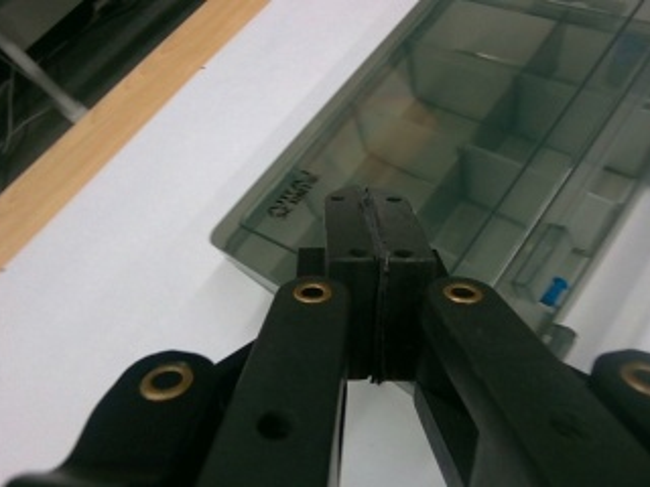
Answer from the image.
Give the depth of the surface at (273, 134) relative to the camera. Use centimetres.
about 28.7 centimetres

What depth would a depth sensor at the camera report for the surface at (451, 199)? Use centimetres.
about 21.1 centimetres

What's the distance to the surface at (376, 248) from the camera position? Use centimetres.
about 9.0 centimetres

